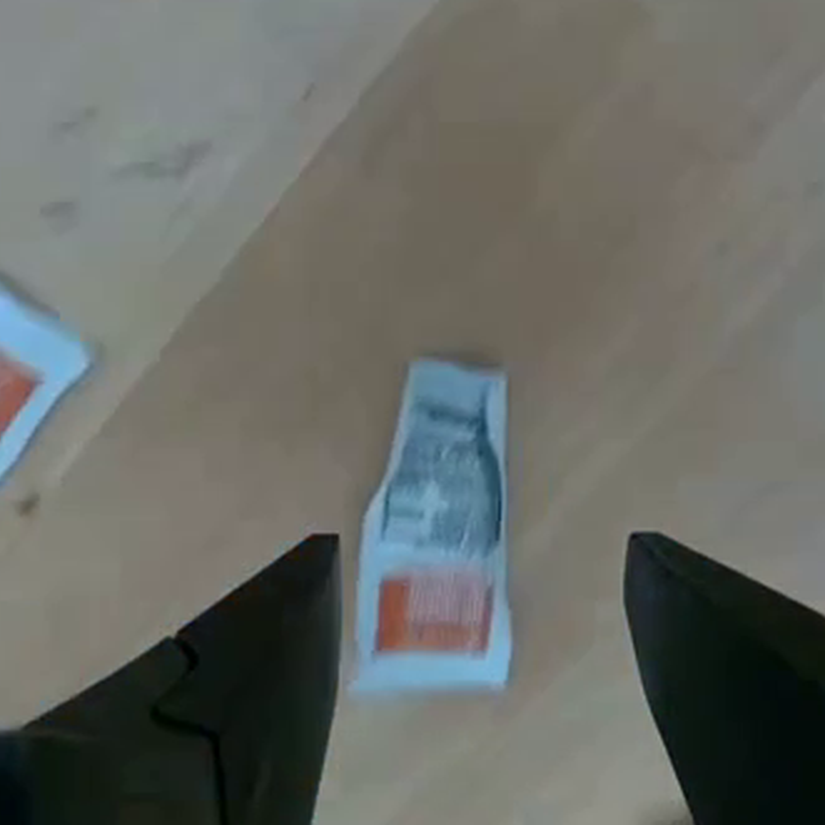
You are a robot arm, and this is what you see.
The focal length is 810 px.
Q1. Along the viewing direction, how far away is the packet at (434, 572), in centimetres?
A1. 13.9 cm.

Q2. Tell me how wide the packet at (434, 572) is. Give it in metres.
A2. 0.023 m.

